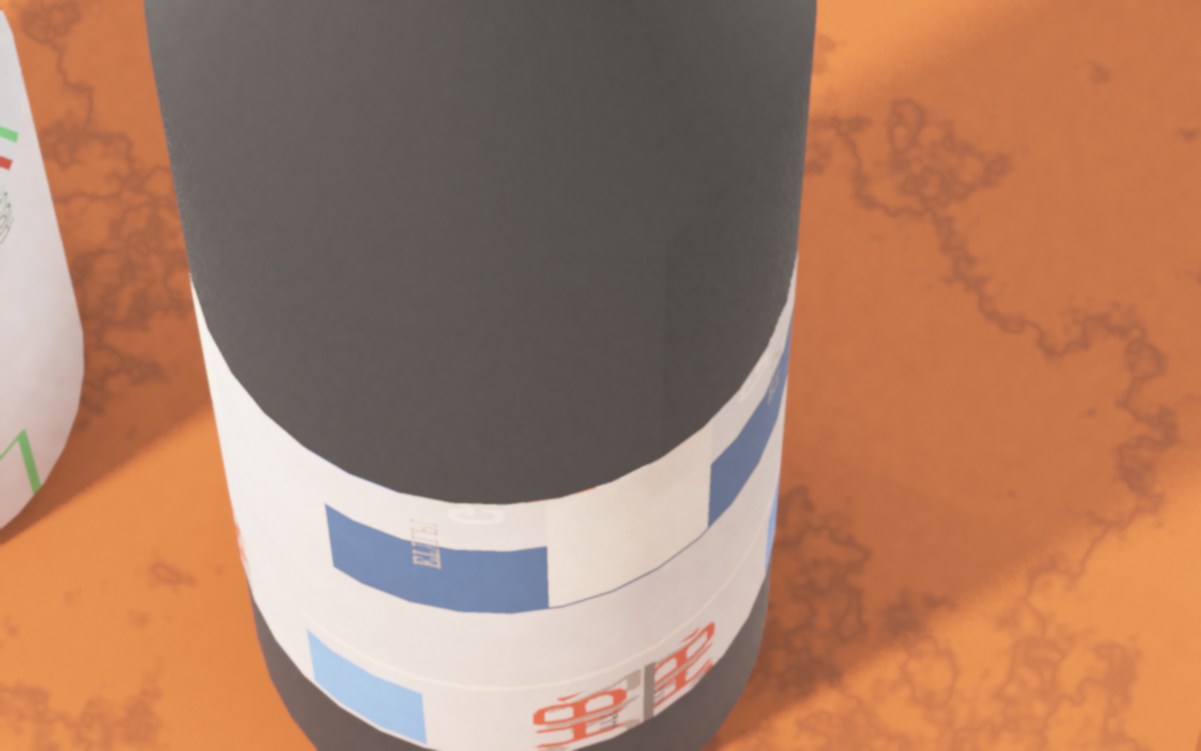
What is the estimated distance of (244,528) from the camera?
2.738 ft

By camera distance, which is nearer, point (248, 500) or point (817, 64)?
point (248, 500)

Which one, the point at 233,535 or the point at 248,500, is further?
the point at 233,535

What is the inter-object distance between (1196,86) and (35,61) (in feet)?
0.675

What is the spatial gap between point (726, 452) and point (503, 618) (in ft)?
0.149

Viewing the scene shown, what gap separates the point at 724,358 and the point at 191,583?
0.644 ft

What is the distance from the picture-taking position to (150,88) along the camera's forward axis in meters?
0.947

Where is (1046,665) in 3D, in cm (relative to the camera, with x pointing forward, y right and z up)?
(90.7, 7.6, -4.9)

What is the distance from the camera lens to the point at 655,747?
87.8 centimetres

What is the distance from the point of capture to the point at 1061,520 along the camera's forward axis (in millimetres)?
916

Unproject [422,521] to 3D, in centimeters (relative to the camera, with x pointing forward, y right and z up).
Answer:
(76.1, -2.5, -2.1)

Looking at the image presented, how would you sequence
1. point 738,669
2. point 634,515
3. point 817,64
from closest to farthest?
point 634,515
point 738,669
point 817,64

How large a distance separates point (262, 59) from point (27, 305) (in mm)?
194

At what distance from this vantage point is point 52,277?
872mm

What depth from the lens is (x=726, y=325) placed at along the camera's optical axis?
0.729 metres

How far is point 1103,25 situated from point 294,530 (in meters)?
0.223

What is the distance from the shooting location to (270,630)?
2.851ft

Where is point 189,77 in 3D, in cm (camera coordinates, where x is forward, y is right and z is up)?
(68.5, -5.3, 3.8)

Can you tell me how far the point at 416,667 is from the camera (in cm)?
82.3

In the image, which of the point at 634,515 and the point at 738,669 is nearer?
the point at 634,515

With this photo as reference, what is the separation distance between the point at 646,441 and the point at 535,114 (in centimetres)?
9.3

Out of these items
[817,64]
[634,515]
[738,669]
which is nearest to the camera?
[634,515]

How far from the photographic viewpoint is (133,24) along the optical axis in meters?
0.952
